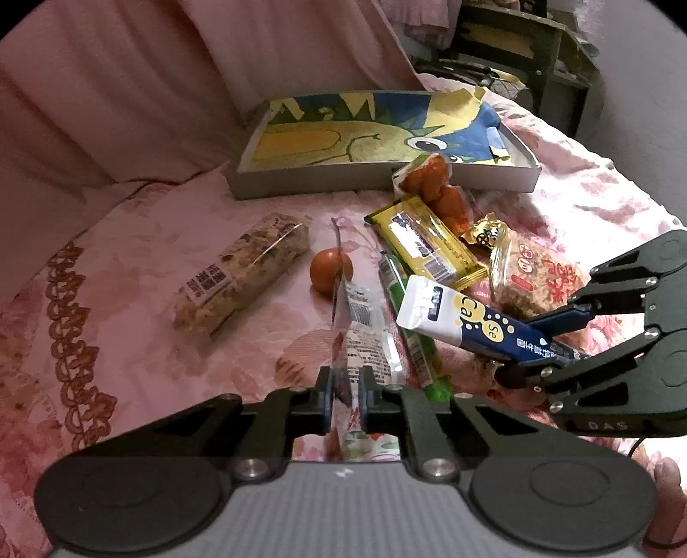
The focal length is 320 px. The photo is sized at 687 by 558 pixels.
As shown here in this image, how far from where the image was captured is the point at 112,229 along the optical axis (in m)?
0.282

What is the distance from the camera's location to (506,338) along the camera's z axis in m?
0.179

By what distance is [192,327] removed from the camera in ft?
0.632

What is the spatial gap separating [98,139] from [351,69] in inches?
15.84

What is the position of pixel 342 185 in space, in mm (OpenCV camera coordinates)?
(-3, -117, 316)

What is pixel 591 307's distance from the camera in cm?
15.5

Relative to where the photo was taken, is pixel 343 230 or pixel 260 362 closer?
pixel 260 362

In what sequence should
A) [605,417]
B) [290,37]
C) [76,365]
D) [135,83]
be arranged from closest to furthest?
1. [605,417]
2. [76,365]
3. [135,83]
4. [290,37]

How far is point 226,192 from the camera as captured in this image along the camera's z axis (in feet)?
1.095

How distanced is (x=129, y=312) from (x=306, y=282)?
15.2 centimetres

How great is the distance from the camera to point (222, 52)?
1.056 ft

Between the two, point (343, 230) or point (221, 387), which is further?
point (343, 230)

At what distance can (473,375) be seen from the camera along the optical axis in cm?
20.2

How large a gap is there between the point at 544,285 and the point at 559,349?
2.67 inches

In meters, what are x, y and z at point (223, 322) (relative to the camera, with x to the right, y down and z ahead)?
(-0.087, 0.017, 0.214)

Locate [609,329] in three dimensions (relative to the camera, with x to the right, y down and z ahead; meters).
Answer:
(0.250, 0.029, 0.225)

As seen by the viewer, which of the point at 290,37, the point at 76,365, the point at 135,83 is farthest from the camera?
the point at 290,37

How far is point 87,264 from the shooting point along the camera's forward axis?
248mm

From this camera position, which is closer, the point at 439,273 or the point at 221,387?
the point at 221,387

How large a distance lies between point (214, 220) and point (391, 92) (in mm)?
365

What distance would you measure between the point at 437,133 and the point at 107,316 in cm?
46.4

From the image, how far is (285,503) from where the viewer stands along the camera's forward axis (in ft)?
0.159

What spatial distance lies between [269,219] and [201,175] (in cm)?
19.4
